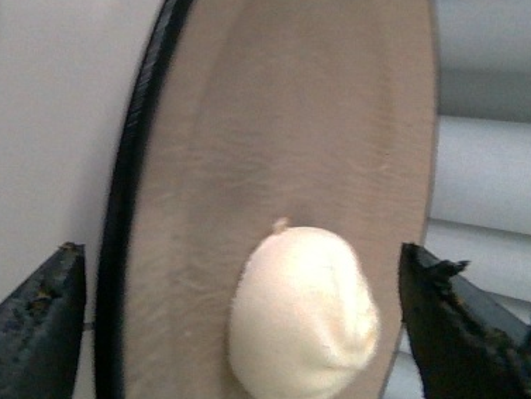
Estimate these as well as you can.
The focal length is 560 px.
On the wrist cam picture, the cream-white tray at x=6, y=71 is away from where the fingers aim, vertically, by 0.8 inches up.
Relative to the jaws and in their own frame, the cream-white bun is 1.0 inches right, 2.2 inches down and 1.5 inches forward.
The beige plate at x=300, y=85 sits 4.2 inches from the gripper's fingertips.
